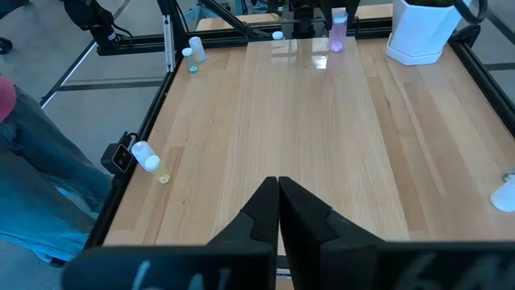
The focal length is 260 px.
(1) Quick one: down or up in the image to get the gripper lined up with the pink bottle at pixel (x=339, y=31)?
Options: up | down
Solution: up
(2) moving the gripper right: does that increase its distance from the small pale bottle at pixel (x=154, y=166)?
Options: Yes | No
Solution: Yes
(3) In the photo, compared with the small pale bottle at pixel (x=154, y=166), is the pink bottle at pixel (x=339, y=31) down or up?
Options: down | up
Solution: up
